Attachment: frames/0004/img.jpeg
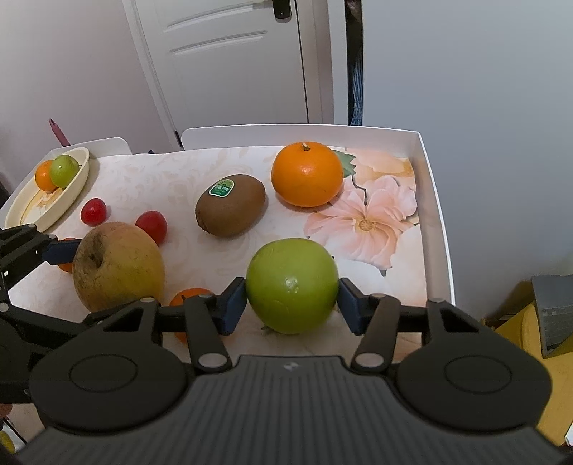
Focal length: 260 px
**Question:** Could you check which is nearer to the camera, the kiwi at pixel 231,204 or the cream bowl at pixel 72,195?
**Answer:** kiwi

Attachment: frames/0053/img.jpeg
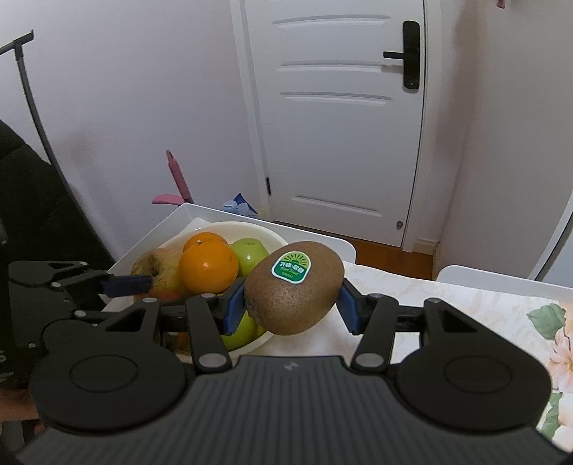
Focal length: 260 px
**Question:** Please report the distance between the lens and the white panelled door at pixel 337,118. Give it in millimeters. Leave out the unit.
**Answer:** 1092

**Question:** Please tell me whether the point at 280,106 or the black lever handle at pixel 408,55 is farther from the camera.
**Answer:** point at 280,106

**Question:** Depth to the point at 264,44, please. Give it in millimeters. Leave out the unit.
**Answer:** 1002

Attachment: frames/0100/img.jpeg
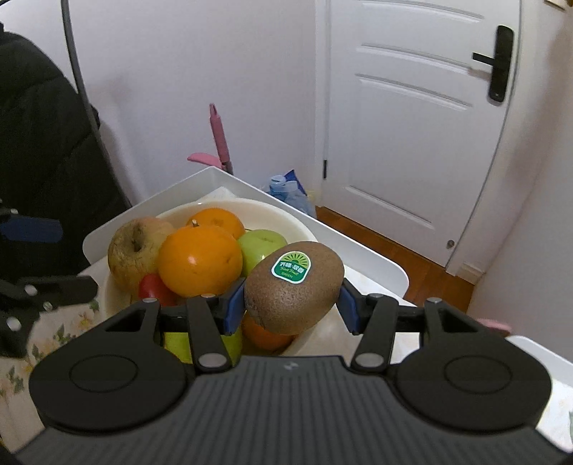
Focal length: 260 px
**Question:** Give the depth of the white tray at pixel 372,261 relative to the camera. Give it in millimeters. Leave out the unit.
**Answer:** 222

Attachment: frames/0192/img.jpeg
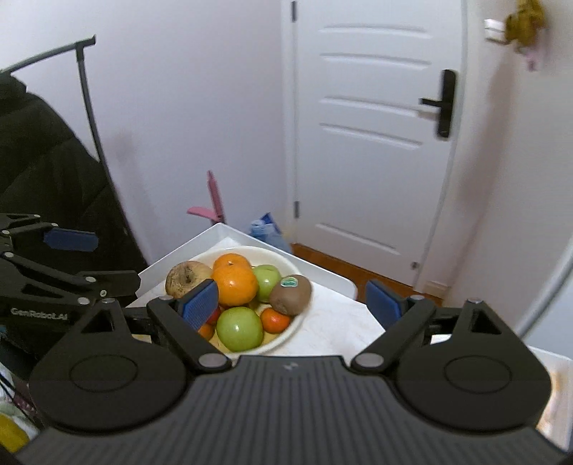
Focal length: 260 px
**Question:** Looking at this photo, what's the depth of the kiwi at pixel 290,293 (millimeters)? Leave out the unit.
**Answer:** 296

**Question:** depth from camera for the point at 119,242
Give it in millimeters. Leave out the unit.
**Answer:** 619

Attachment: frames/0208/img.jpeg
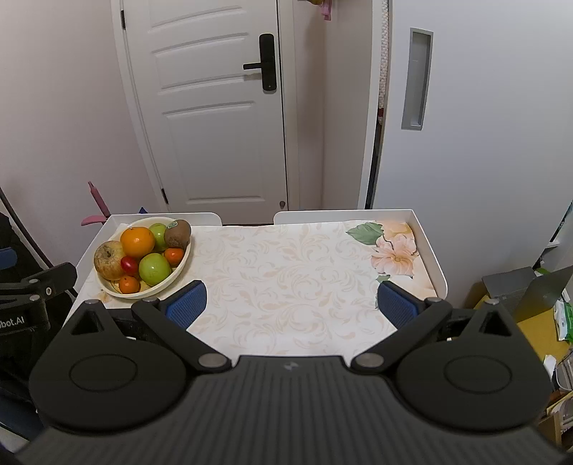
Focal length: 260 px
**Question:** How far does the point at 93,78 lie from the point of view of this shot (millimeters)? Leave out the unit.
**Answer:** 825

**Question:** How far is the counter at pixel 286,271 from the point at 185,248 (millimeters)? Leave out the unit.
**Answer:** 181

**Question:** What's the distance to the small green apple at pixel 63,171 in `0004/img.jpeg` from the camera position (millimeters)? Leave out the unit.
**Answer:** 288

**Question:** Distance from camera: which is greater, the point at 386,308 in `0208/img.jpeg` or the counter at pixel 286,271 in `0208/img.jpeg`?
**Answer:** counter at pixel 286,271 in `0208/img.jpeg`

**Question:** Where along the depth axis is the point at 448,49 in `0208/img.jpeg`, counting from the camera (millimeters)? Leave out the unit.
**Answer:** 348

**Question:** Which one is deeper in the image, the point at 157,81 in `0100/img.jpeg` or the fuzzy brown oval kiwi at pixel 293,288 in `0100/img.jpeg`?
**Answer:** point at 157,81 in `0100/img.jpeg`

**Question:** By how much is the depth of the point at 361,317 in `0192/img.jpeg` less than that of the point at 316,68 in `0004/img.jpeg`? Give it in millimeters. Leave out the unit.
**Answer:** 639

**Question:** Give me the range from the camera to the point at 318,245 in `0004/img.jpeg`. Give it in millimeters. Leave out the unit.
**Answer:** 135

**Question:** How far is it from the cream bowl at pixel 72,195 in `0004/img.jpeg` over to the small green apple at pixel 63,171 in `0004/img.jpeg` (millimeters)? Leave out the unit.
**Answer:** 58

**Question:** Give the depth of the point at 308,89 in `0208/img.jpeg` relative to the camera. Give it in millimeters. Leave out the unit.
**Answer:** 1139

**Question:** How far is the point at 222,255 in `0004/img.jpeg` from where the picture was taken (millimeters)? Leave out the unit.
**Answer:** 208

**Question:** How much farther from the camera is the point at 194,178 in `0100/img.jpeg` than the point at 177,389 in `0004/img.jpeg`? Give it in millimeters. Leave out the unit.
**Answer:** 275

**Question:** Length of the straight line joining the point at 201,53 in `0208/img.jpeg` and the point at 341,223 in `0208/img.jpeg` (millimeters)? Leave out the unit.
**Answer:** 1069

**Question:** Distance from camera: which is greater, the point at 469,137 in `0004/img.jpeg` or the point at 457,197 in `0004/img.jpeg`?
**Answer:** point at 457,197 in `0004/img.jpeg`

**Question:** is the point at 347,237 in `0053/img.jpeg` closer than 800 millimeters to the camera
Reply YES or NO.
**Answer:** NO.

